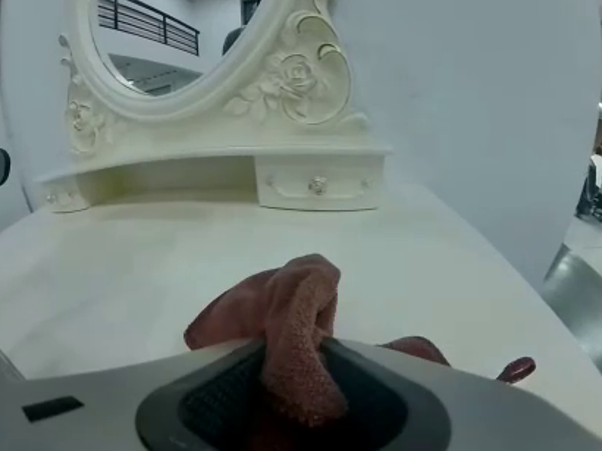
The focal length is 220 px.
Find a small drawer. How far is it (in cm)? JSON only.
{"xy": [292, 181], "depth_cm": 29.0}
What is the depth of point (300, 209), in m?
0.309
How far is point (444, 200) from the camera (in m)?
0.418
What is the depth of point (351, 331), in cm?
13.8
